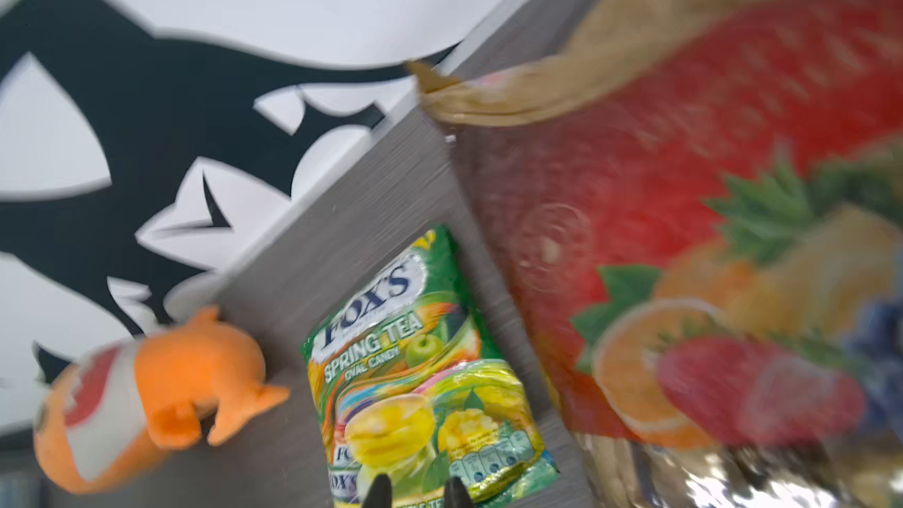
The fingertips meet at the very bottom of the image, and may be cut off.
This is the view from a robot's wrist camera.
In this image, is the green packet less than 40 mm from the tips of the fingers? True or false?
=> false
What's the lateral misalignment of the orange plush toy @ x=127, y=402 relative to the jaws, in millimeters? Positive means right.
=> -213
How much more must the gripper move forward for its fingers to be level with the orange plush toy, in millimeters?
=> 129
